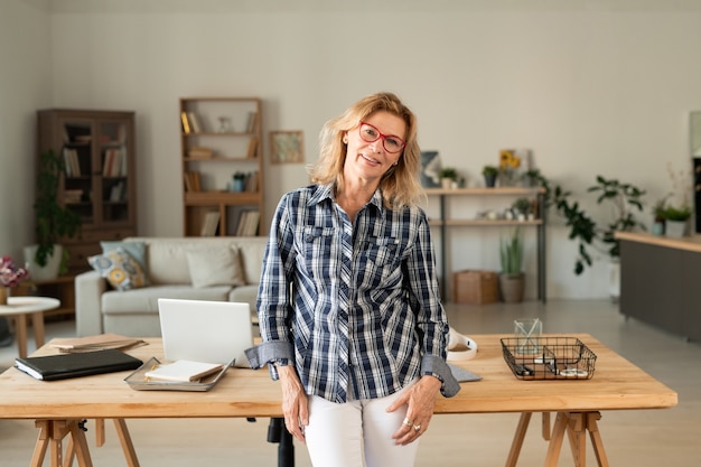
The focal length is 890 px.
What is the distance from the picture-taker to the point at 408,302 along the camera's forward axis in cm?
241

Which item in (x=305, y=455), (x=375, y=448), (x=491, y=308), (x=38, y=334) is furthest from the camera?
(x=491, y=308)

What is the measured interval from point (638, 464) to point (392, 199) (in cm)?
224

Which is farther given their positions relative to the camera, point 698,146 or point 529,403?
point 698,146

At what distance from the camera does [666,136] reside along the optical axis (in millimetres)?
9555

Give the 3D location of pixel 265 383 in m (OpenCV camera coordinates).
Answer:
(-0.25, 0.44, 2.62)

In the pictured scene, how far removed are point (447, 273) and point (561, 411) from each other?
728cm

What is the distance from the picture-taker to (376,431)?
226cm

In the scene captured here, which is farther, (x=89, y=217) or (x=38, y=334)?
(x=89, y=217)

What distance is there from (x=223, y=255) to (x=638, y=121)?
195 inches

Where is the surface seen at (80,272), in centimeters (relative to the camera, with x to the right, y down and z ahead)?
(-271, 39, 889)

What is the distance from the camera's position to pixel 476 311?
8766 mm

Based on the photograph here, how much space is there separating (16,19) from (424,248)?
7387 mm

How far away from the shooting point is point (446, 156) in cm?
972

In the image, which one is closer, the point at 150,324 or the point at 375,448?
the point at 375,448

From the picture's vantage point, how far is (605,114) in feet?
31.5

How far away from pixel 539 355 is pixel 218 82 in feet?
24.0

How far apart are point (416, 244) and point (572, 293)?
779 cm

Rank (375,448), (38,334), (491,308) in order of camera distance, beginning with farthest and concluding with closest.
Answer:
(491,308), (38,334), (375,448)

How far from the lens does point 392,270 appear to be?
2.33 metres

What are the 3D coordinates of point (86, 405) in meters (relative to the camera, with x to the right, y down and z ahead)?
(-0.72, 0.47, 2.41)

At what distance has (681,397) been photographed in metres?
5.21

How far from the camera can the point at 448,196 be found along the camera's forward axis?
9828 mm
